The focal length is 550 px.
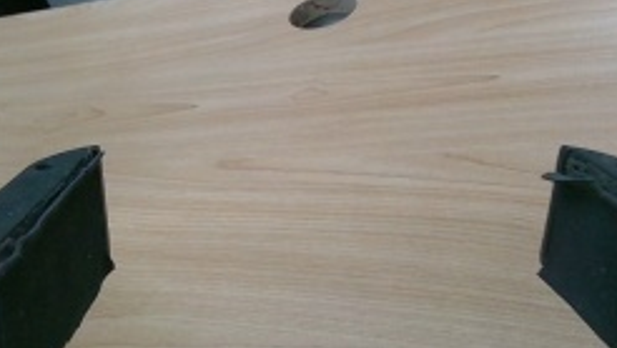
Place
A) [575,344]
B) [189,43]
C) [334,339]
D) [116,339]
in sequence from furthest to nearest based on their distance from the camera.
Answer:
[189,43] → [116,339] → [334,339] → [575,344]

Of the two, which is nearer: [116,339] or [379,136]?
[116,339]

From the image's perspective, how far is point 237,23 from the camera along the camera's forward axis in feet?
1.328

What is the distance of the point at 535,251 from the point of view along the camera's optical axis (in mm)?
208

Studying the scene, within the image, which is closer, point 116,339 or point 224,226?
point 116,339

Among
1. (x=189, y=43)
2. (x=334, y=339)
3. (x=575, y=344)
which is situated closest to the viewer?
(x=575, y=344)

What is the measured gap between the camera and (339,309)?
210 mm

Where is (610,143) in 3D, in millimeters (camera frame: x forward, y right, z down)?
(235, 126, -13)

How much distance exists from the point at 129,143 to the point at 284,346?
0.580 ft

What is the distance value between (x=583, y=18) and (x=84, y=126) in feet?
1.013

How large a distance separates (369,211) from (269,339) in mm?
69

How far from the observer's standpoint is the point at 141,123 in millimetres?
337

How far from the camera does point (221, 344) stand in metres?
0.212

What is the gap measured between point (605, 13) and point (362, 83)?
0.136 m

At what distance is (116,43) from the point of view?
434 mm

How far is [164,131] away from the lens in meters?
0.325

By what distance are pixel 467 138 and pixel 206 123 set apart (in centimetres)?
14.8

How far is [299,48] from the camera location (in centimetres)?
35.5

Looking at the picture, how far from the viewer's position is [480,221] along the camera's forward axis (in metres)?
0.223

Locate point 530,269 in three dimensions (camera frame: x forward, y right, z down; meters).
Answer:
(0.203, 0.079, 0.034)

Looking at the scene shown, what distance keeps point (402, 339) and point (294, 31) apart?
0.787 ft

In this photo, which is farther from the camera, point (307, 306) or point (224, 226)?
point (224, 226)

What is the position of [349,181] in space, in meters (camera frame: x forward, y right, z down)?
(0.256, 0.019, 0.003)
